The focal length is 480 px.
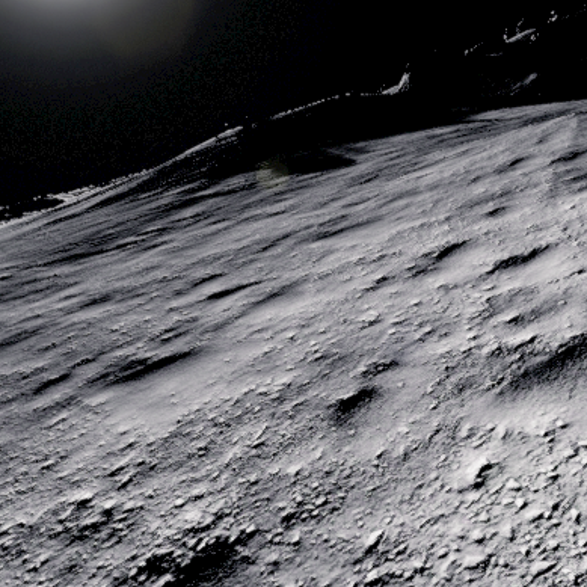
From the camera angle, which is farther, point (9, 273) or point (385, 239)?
point (9, 273)

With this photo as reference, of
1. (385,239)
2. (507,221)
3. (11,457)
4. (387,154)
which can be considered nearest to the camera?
(11,457)

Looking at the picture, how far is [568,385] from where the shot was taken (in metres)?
2.49

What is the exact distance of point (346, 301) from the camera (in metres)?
5.08

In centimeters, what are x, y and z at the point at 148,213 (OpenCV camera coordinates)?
(-480, -276, 1639)

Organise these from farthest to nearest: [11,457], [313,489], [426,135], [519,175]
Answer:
[426,135] > [519,175] > [11,457] > [313,489]

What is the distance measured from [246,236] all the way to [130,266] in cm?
264

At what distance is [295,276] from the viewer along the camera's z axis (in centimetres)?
665

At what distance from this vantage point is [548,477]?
206cm

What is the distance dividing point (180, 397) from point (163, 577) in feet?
6.30

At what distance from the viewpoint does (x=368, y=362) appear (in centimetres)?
369

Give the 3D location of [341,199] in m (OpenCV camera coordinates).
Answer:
(1.11, -2.14, 10.63)

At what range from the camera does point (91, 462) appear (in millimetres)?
3937

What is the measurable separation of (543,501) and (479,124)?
15.6m

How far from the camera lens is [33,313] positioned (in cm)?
927

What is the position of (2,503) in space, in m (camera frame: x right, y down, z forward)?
(-2.12, 1.51, 3.89)

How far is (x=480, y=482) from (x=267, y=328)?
126 inches

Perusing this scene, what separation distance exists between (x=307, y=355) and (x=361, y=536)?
78.2 inches

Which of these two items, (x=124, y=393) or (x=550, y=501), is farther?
(x=124, y=393)

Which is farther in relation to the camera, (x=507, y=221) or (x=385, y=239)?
(x=385, y=239)

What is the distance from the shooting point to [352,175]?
42.6 feet

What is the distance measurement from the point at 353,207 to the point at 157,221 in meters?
7.53

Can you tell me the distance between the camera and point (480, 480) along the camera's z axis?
224 centimetres
